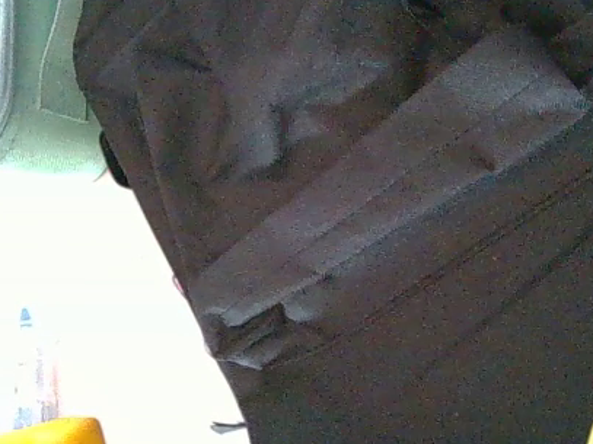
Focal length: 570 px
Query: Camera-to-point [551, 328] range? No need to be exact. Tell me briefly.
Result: Somewhere near 0.21 m.
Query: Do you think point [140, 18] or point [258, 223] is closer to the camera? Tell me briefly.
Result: Point [258, 223], I think.
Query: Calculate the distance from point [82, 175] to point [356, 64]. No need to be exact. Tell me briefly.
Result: 0.25 m or so.
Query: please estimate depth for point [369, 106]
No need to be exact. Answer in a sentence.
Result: I'd estimate 0.24 m.
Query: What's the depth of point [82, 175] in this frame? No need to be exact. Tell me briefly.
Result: Around 0.42 m.
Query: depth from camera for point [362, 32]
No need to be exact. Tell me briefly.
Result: Around 0.24 m.
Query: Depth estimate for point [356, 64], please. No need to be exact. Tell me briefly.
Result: 0.24 m or so.
